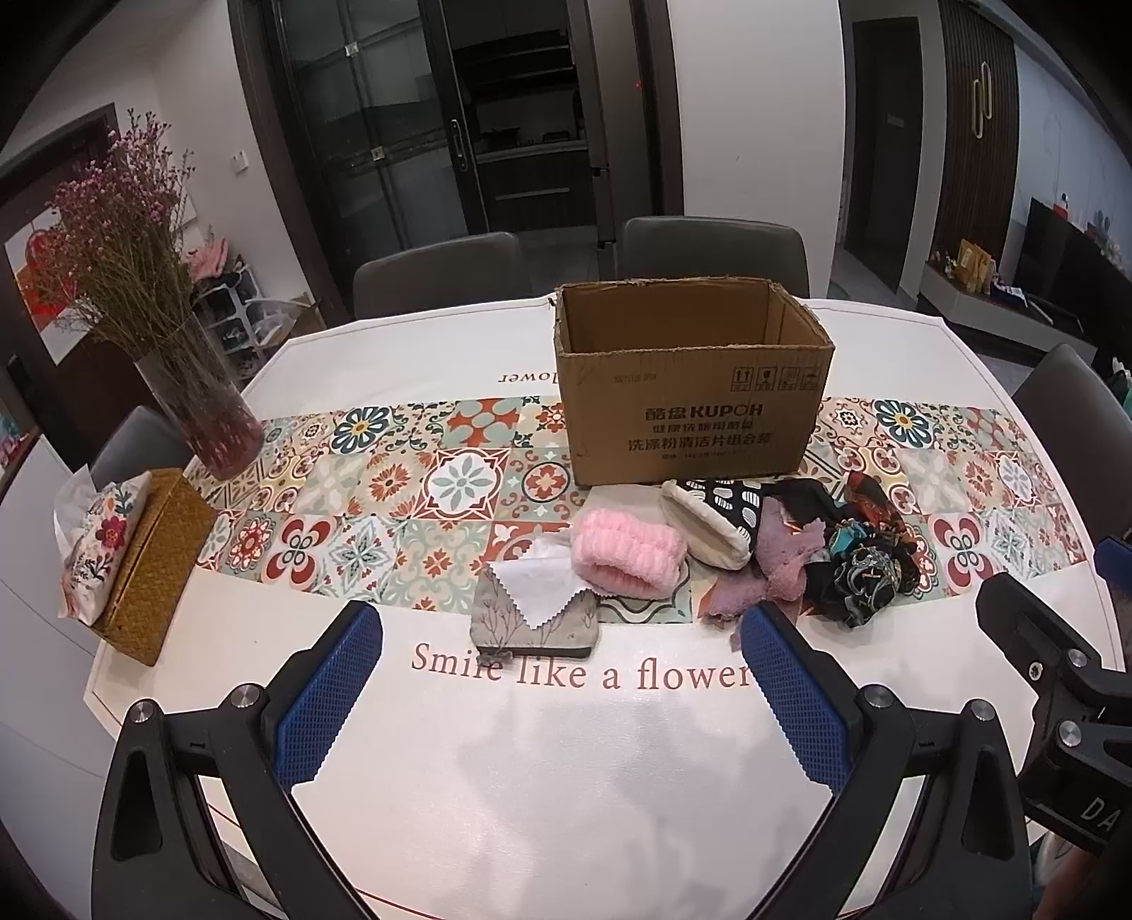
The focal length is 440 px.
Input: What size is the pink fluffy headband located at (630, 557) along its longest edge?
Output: 3 inches
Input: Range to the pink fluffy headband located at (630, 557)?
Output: 12 inches
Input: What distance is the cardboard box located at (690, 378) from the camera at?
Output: 13 inches
